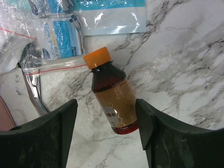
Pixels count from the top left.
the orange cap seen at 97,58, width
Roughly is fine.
15 millimetres
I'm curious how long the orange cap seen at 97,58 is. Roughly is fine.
26 millimetres
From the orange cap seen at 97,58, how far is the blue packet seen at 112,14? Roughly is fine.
57 millimetres
